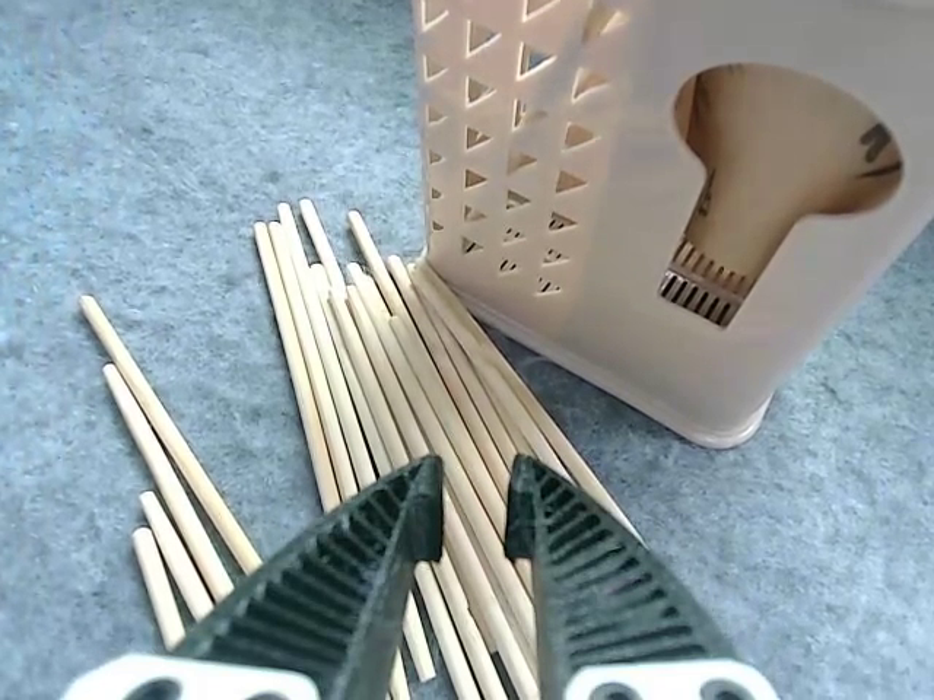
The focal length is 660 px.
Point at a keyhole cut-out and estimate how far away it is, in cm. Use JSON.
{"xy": [790, 146], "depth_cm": 14.7}
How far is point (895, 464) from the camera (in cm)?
23.4
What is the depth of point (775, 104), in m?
0.143
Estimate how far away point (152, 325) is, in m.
0.248
